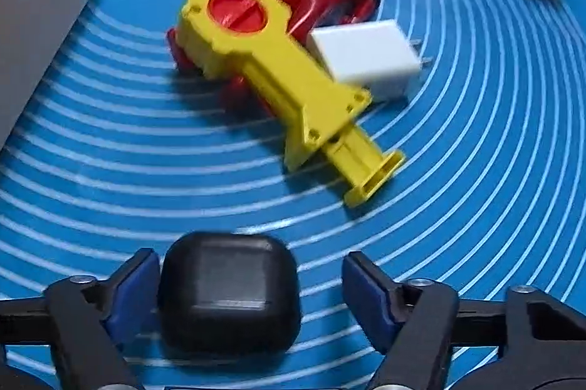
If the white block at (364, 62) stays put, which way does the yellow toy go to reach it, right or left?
right
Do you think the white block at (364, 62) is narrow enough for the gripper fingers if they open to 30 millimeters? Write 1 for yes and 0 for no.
0
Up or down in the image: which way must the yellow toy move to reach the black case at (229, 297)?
down
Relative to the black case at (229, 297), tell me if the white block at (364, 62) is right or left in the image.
right
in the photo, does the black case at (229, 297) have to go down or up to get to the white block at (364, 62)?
up
